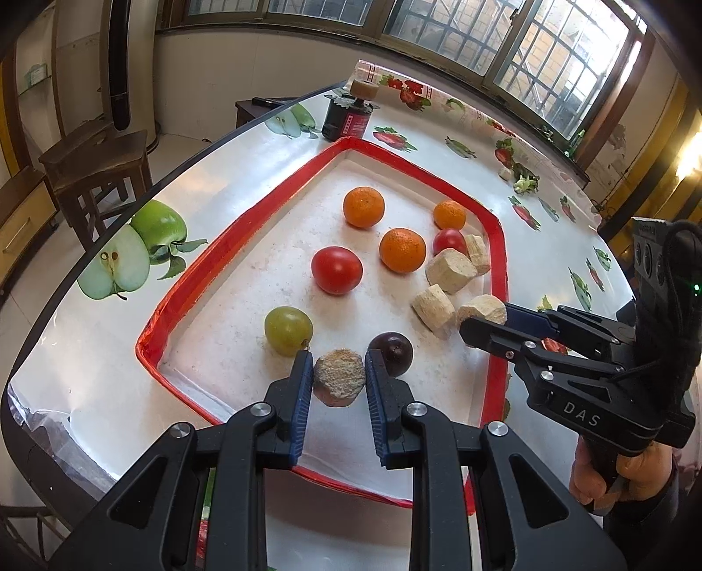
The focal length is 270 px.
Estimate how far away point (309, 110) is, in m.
0.326
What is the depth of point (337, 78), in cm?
106.4
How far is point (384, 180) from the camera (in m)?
0.292
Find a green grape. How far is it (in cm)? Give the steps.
Location: (288, 330)
Edge pixels: (268, 344), (307, 315)
Span in pixels = sqrt((307 - 268)**2 + (344 - 315)**2) = 49 px
Real span ~ 2.6 cm
Distance from the camera = focal length * real span / span in pixels = 270 * 2.6 / 49 = 14.3 cm
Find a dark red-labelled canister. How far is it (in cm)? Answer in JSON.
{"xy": [346, 116], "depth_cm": 29.3}
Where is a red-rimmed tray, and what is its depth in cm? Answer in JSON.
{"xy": [245, 219], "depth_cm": 16.9}
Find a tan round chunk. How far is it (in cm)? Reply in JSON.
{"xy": [339, 380], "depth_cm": 11.3}
